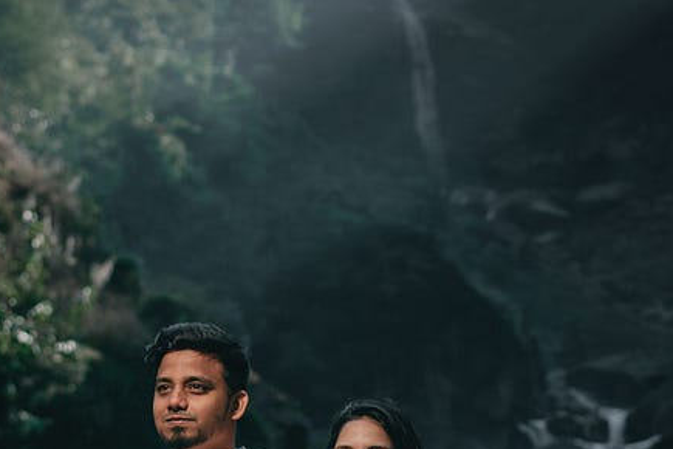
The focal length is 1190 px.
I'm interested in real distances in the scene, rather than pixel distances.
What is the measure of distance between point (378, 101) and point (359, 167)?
4.54 metres

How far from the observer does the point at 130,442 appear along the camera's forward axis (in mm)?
12037

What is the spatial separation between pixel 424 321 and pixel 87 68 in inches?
541

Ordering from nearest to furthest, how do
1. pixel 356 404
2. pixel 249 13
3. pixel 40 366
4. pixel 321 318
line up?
pixel 356 404 → pixel 40 366 → pixel 321 318 → pixel 249 13

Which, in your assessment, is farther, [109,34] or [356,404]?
[109,34]

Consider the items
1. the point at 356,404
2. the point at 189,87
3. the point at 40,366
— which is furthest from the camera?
the point at 189,87

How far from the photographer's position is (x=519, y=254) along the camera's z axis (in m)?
37.4

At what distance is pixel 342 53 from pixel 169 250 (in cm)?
1763

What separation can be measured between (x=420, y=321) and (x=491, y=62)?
22.7m

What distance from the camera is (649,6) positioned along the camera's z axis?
164 feet

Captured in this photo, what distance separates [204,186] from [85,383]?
22.8 meters

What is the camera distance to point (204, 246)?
110 feet

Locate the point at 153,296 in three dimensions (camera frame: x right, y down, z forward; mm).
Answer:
(-2432, 980, 16343)

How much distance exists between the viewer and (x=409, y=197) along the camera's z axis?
4139 centimetres

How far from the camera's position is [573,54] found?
50277 millimetres

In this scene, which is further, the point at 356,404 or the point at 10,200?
the point at 10,200

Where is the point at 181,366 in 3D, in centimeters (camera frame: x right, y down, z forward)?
(-37, 35, 294)

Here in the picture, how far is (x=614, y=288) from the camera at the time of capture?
1387 inches

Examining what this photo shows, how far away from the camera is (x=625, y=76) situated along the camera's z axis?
46.5 m

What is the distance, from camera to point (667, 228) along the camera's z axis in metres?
37.6

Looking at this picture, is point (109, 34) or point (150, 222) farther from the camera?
point (109, 34)

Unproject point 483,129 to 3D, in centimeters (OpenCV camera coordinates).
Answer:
(571, -368, 4627)

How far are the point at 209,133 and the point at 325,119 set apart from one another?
33.3 ft
